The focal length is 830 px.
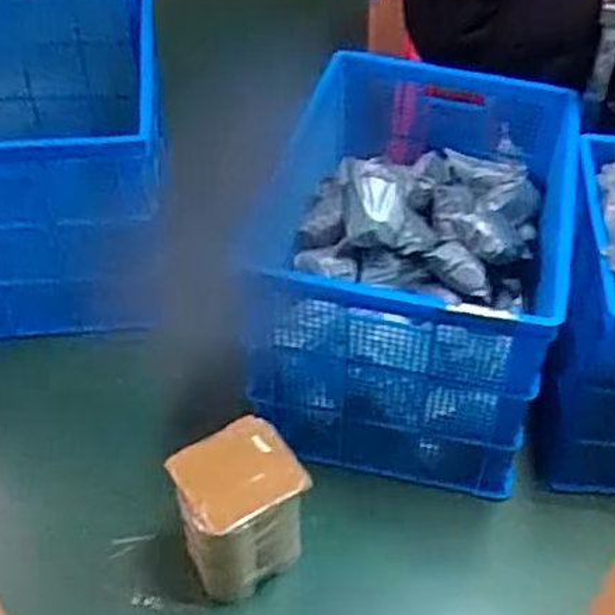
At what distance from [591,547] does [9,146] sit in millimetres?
1331

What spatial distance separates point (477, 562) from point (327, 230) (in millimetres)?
713

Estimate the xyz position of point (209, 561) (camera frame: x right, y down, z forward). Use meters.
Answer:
(-0.158, 0.421, 1.370)

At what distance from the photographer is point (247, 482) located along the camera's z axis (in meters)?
1.39

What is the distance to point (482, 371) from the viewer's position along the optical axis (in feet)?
4.67

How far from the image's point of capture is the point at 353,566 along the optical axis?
1572 mm

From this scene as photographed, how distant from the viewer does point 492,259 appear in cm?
163.3

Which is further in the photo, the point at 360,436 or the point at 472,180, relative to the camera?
the point at 472,180

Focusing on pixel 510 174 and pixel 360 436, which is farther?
pixel 510 174

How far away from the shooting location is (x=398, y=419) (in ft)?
5.09

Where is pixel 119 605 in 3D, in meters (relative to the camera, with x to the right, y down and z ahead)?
(-0.342, 0.555, 1.549)

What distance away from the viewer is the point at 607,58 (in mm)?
1606

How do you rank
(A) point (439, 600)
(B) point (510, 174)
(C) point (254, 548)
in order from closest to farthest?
(C) point (254, 548)
(A) point (439, 600)
(B) point (510, 174)

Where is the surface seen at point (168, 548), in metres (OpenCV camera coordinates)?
(-0.256, 0.455, 1.569)

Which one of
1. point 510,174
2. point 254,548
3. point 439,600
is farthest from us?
point 510,174

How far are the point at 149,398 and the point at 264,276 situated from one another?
406 millimetres

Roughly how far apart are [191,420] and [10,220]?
515 mm

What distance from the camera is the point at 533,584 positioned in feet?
4.98

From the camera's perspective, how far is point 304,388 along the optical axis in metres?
1.57

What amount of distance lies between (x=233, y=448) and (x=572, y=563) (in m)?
0.69

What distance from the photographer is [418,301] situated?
1339 mm

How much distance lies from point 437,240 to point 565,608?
75.9 cm

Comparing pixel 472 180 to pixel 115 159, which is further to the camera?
pixel 472 180
